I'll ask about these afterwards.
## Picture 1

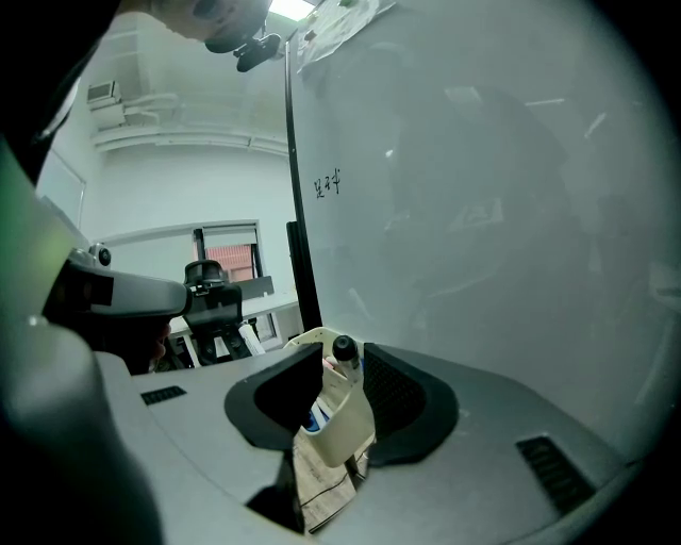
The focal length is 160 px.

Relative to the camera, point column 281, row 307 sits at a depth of 1.53 m.
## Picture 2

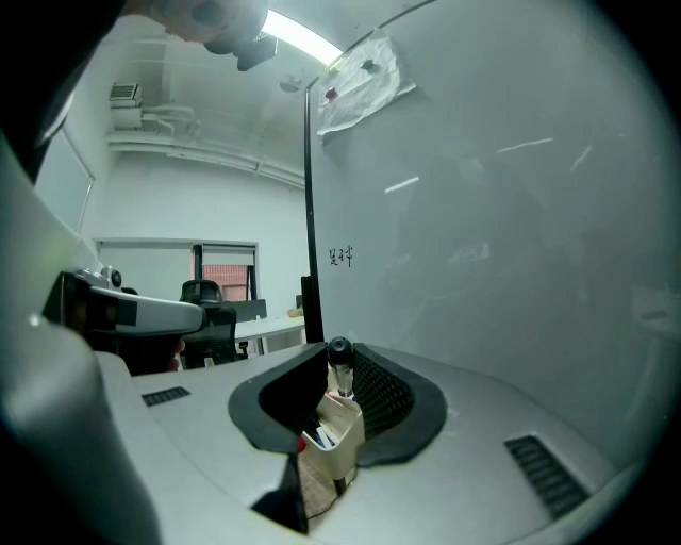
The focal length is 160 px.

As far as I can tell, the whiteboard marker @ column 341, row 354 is 0.10 m from the camera.
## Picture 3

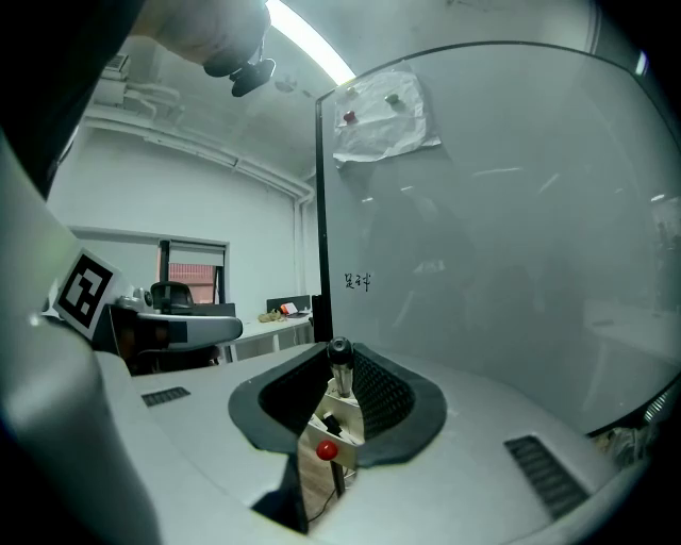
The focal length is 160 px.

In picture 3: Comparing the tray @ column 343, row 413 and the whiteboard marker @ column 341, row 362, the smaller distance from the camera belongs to the whiteboard marker.
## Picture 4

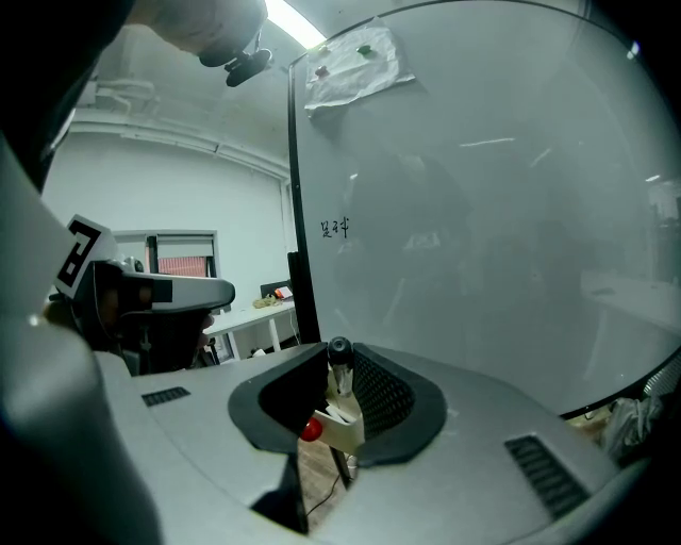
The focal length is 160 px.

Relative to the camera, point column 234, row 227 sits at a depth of 2.02 m.
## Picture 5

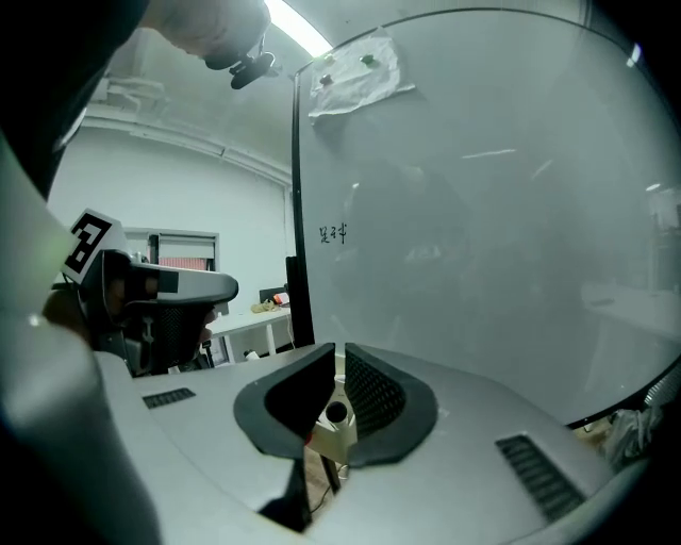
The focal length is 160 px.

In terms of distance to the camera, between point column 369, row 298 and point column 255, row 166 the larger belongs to point column 255, row 166.
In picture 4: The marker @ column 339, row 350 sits 0.10 m from the camera.
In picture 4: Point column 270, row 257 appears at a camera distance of 2.45 m.
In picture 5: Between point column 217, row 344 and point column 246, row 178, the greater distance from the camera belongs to point column 246, row 178.
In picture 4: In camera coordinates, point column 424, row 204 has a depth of 0.17 m.
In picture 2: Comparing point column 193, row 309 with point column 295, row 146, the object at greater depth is point column 295, row 146.
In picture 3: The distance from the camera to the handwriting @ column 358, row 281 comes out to 0.27 m.
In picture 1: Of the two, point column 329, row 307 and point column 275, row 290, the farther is point column 275, row 290.
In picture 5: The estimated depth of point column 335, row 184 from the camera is 0.23 m.
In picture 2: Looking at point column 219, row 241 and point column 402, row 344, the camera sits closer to point column 402, row 344.
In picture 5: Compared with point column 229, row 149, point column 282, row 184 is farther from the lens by 1.09 m.
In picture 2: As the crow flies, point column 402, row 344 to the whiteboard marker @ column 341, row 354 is 0.11 m.
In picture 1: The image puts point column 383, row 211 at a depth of 0.13 m.
